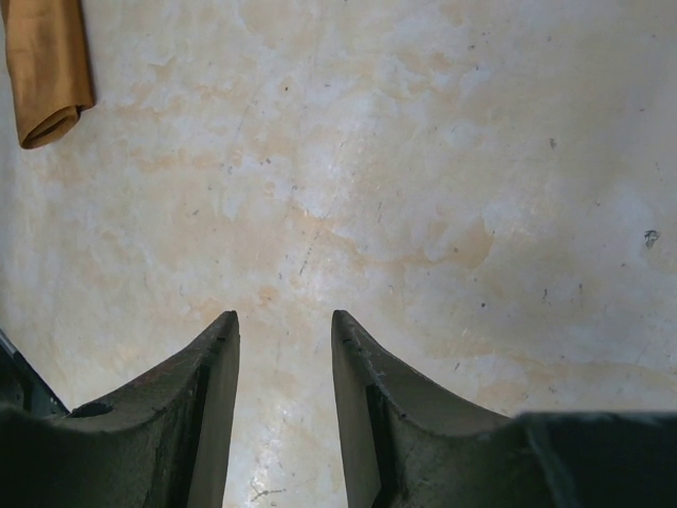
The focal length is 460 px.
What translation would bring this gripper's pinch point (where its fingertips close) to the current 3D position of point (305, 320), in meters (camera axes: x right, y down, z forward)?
(0.000, 0.013, 0.088)

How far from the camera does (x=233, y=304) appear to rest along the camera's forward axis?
263 mm

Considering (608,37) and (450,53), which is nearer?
(608,37)

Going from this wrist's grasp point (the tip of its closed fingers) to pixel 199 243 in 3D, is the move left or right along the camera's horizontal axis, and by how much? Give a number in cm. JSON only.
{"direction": "left", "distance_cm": 6.8}

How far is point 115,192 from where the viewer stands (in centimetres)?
31.5

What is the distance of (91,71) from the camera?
317 millimetres

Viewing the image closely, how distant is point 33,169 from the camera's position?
14.91 inches

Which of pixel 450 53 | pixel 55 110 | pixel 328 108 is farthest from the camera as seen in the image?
pixel 55 110

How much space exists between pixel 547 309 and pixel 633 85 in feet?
0.262

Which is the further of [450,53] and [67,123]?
[67,123]

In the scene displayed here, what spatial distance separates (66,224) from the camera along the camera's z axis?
0.357 metres

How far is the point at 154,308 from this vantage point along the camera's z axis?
304mm

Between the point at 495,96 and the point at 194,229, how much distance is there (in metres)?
0.181

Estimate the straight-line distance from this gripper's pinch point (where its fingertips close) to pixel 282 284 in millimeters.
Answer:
95

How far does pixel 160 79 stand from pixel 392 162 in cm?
17.0

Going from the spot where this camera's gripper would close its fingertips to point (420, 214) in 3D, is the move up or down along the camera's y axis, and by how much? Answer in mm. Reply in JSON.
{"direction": "up", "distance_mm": 38}

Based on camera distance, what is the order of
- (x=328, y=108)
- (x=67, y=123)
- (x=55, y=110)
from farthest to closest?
(x=67, y=123) → (x=55, y=110) → (x=328, y=108)

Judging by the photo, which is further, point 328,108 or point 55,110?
point 55,110

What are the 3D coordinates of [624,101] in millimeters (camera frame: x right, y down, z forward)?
(93, -50, 157)

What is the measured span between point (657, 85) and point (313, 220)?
14.0 cm

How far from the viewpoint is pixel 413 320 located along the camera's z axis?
20.4 centimetres

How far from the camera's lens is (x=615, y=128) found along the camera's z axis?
15.9 cm

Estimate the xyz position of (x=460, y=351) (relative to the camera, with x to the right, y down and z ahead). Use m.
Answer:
(0.050, 0.041, 0.195)

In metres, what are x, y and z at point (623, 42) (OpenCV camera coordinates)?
(0.092, -0.068, 0.156)

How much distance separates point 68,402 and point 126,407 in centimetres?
39.3

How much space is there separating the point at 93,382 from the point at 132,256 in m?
0.128

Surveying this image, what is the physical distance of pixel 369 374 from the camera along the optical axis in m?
0.093
